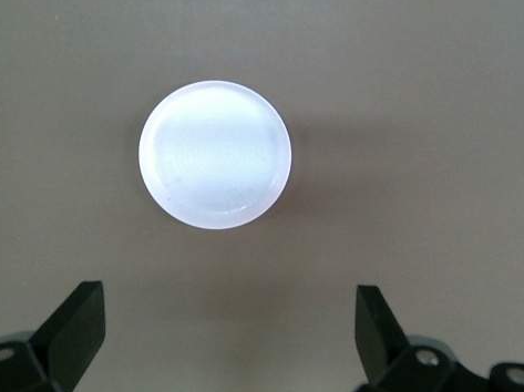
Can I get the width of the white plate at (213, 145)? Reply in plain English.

The estimated width of the white plate at (213, 145) is 18.5 cm.

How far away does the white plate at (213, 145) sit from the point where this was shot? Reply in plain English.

The range from the camera to the white plate at (213, 145) is 53.9 cm.

